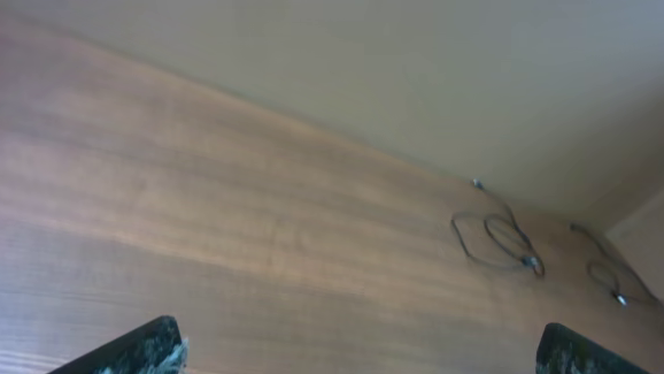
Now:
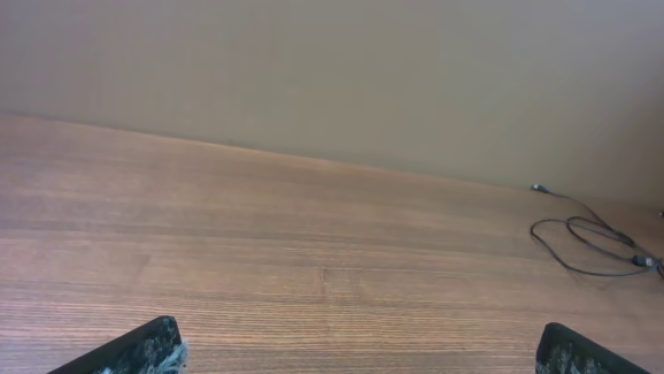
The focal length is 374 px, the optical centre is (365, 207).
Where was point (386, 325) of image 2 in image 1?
[314, 269]
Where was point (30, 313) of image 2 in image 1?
[59, 211]
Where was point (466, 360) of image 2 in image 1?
[364, 304]
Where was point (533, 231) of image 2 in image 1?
[454, 221]
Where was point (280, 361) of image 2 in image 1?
[233, 279]
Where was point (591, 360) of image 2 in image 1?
on the gripper
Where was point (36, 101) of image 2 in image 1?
[48, 12]
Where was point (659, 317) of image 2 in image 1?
[519, 303]
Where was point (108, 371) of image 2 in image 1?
on the gripper
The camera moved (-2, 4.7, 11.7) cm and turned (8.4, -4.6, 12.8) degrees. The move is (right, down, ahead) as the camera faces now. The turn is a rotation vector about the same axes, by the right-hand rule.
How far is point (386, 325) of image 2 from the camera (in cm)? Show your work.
Match in image 1: (314, 269)
Lens distortion: small
Without the rotation = (314, 269) rotated by (-8.4, 4.6, -12.8) degrees = (364, 333)
Shift in x = 364 - 386 = -22 px
Pixels from centre = 364 - 365 = -1 px
Depth = (focal length · move right - pixels from centre · move ahead) / shift = (374 · (-2) - (-1) · 11.7) / (-22) = (-748 - (-11.7)) / (-22) = -736.3 / (-22) = 33.5 cm
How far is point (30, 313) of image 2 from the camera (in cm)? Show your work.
Match in image 1: (59, 211)
Lens distortion: small
Without the rotation = (59, 211) rotated by (-8.4, 4.6, -12.8) degrees = (113, 327)
Shift in x = 113 - 30 = 83 px
Pixels from centre = 113 - 365 = -252 px
Depth = (focal length · move right - pixels from centre · move ahead) / shift = (374 · (-2) - (-252) · 11.7) / 83 = (-748 - (-2948.4)) / 83 = 2200.4 / 83 = 26.5 cm
